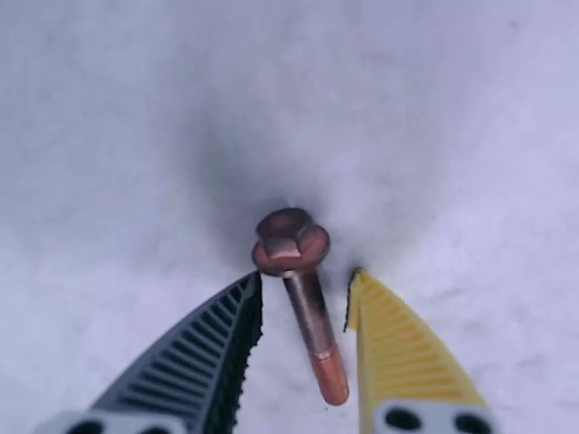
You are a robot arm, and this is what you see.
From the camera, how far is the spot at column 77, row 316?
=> about 13.3cm
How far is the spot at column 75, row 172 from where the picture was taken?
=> about 11.2cm
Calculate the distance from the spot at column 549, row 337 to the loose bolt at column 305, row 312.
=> about 7.6cm
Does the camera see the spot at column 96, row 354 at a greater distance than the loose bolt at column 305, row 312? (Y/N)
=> Y
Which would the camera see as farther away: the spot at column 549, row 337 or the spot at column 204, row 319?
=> the spot at column 549, row 337
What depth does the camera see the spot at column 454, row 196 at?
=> about 10.8cm
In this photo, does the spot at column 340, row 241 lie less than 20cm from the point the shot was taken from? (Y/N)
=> Y
